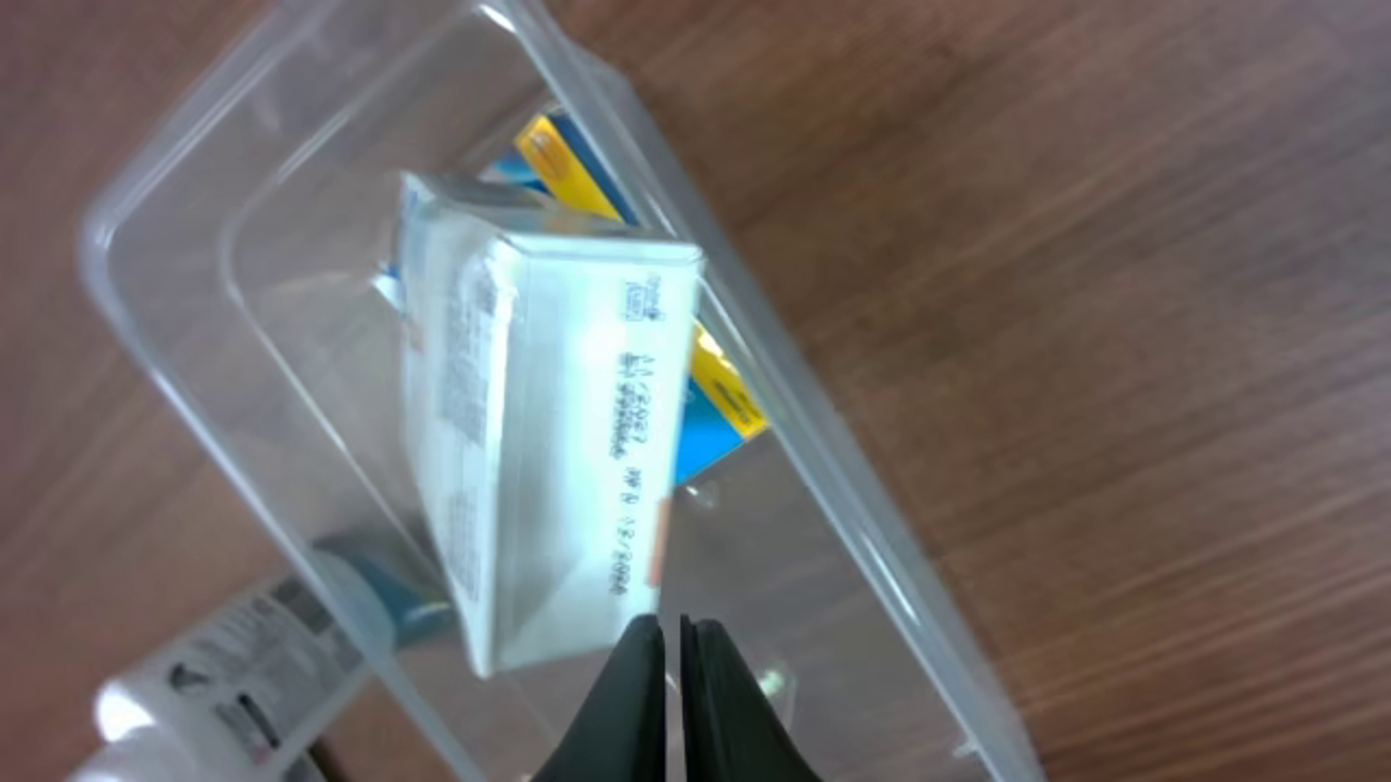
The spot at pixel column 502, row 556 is 5.4 inches above the table.
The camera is 9.3 inches above the table.
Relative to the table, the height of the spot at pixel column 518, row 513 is 5.4 inches.
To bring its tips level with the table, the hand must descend 6.2 inches.
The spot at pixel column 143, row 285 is 3.8 inches above the table.
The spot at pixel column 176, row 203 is 3.8 inches above the table.
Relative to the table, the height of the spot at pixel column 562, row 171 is 1.5 inches.
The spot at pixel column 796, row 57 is 0.0 inches above the table.
